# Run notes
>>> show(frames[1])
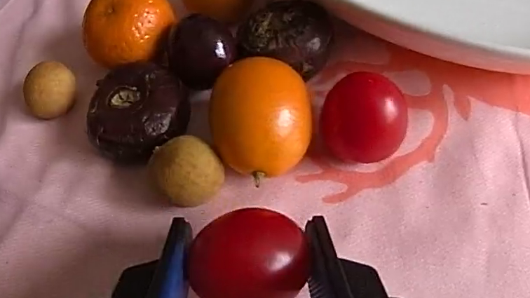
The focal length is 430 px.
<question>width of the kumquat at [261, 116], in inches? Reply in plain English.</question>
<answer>About 1.3 in across.</answer>
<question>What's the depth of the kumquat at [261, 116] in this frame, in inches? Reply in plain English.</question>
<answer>Somewhere near 5.2 in.</answer>
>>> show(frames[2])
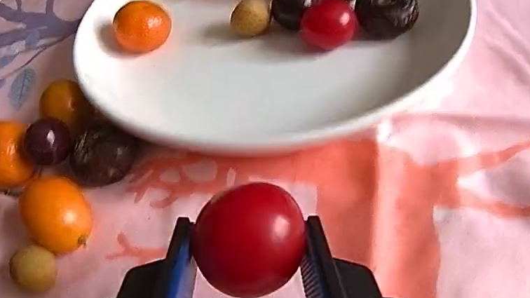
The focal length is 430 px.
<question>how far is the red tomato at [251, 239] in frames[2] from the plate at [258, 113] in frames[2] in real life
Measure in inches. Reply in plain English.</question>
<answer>They're about 5.2 in apart.</answer>
